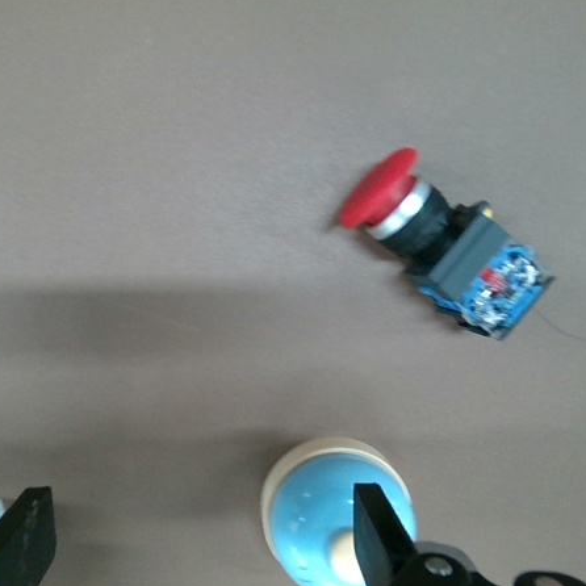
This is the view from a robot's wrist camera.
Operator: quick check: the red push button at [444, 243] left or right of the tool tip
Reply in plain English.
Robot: Easy: right.
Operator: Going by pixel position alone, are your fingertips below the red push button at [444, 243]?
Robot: Yes.
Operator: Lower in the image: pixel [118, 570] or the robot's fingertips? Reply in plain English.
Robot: Pixel [118, 570] is lower in the image.
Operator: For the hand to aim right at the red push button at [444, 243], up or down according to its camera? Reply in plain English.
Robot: Needs to go up.
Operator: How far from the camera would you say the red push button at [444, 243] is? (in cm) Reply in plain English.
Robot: Its depth is about 19.2 cm.
